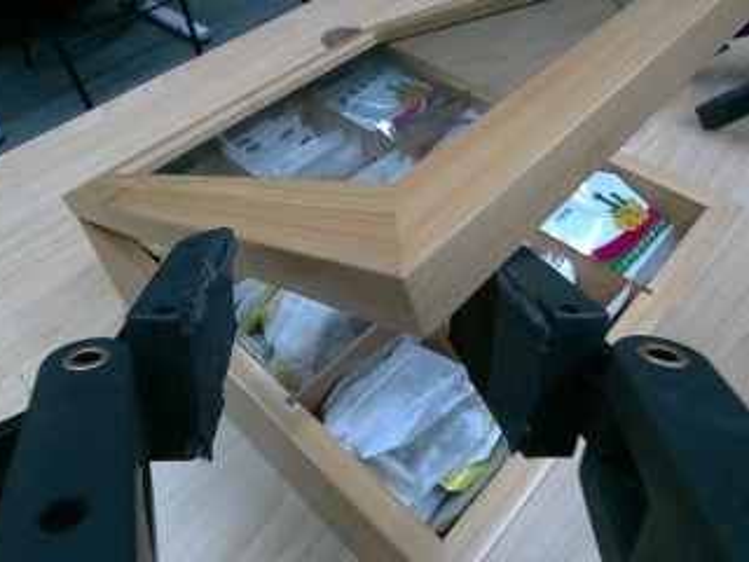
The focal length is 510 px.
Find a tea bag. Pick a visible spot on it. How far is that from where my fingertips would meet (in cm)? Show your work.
Where the fingertips would meet: at (357, 290), depth ≈ 11.2 cm
Tea bag: at (399, 392), depth ≈ 19.4 cm
Forward = object depth − fingertip depth = 19.4 − 11.2 = 8.2 cm
Right of the fingertips ≈ 2.4 cm
Down from the fingertips ≈ 4.0 cm
Straight-line distance = √(forward² + right² + down²) = √(8.2² + 2.4² + 4.0²) = 9.4 cm
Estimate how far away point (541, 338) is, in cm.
7.8
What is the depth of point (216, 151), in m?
0.281
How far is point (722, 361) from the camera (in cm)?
26.9
